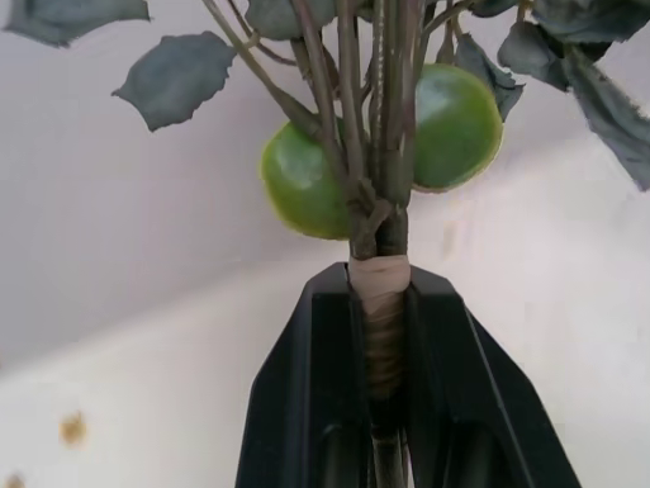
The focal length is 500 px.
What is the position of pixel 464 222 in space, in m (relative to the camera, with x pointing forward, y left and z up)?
(0.272, -0.076, 0.012)

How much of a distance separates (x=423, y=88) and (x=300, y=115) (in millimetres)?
23

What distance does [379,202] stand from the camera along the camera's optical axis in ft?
0.279

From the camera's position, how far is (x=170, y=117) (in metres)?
0.103

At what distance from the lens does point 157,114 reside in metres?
0.102

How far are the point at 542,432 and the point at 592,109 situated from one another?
0.231 feet

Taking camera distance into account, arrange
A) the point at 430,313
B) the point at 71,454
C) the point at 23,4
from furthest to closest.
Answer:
the point at 71,454 > the point at 23,4 > the point at 430,313

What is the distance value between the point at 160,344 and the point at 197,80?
0.540 feet

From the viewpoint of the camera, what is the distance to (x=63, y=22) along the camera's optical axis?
0.352ft

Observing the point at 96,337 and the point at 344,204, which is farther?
the point at 96,337

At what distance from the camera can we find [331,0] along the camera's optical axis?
0.088 m

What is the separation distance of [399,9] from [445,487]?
2.97 inches

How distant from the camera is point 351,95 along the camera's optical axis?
0.088 meters

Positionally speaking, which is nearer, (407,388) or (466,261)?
(407,388)

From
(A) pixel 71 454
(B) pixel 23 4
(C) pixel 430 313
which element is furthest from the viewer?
(A) pixel 71 454

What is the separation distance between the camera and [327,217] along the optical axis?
0.307ft

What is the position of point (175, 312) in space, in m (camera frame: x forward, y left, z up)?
(0.245, 0.073, -0.034)

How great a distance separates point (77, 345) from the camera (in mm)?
237

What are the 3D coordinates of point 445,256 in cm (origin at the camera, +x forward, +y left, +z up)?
(26.0, -6.3, -0.7)

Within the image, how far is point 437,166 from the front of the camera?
89mm
